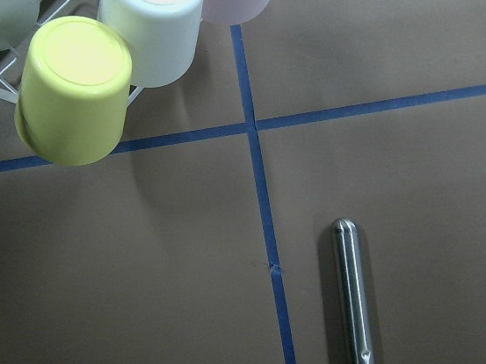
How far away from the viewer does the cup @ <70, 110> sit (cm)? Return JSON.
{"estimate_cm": 23.3}
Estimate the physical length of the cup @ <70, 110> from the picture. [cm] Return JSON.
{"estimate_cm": 9.7}
